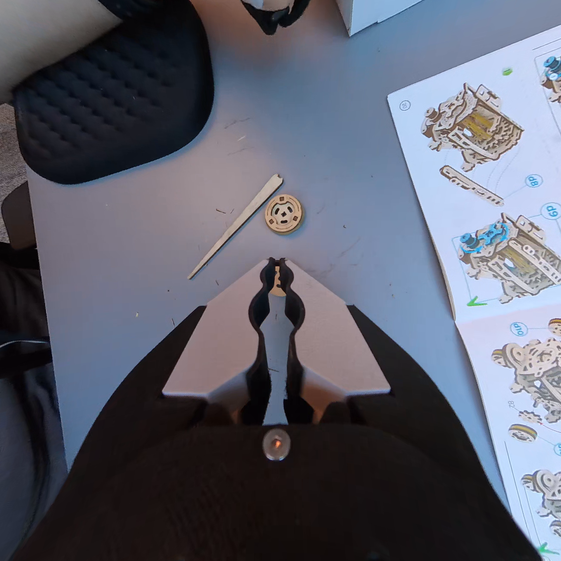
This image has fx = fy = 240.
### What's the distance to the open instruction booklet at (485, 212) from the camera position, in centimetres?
around 14.1cm

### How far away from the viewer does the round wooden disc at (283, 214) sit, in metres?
around 0.168m

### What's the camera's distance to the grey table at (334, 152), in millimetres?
around 163mm

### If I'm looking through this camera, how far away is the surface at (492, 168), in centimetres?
around 14.1cm

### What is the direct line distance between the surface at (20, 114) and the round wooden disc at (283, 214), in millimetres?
around 248mm

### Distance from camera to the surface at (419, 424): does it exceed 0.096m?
no

